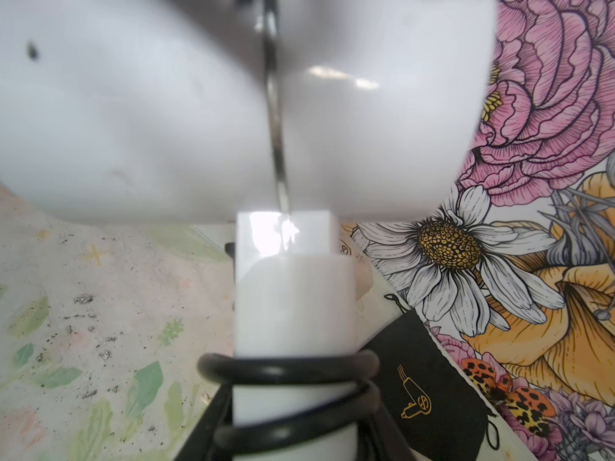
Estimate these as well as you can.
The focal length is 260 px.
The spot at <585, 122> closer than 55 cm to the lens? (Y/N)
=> Y
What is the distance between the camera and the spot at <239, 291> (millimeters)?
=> ~64 mm
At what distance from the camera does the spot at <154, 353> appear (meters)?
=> ~0.284 m
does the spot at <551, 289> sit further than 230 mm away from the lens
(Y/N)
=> Y
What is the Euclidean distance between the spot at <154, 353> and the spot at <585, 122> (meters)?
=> ~0.582 m
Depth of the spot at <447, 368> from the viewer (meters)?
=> ~0.459 m
